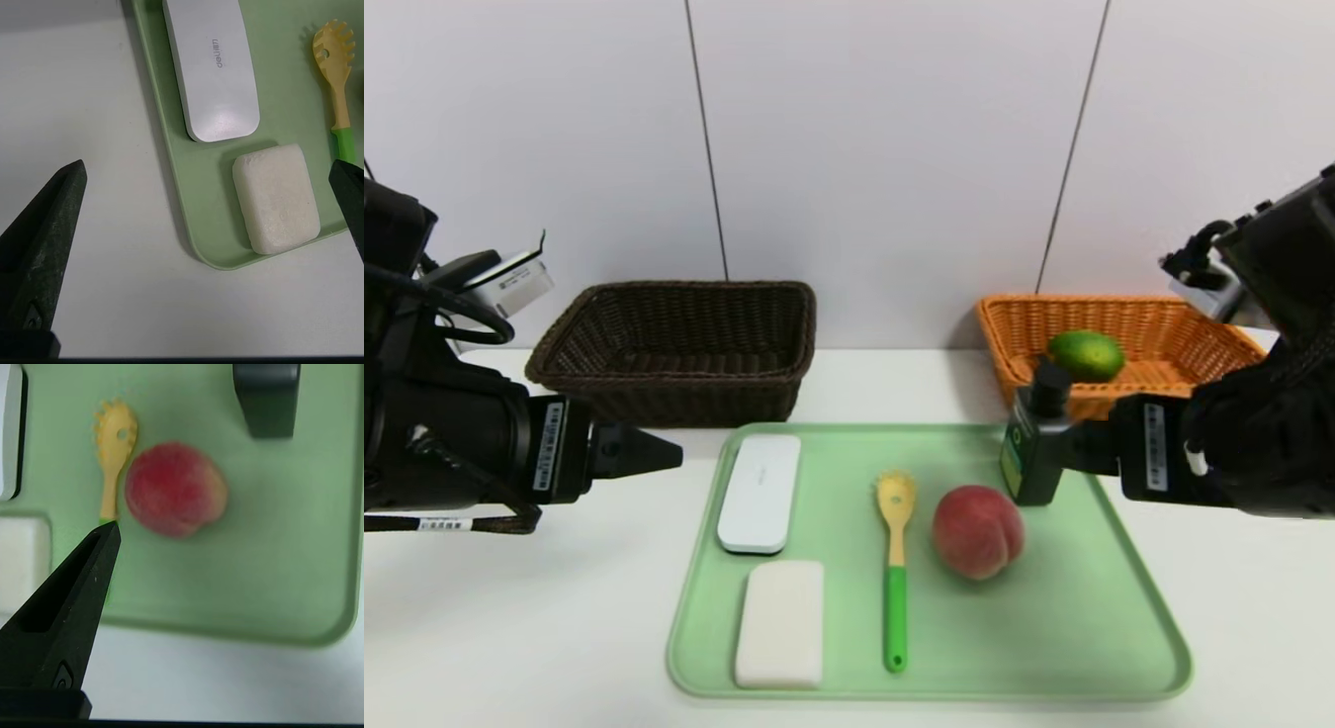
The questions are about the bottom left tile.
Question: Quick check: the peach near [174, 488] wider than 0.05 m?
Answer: yes

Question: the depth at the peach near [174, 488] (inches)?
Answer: approx. 8.4 in

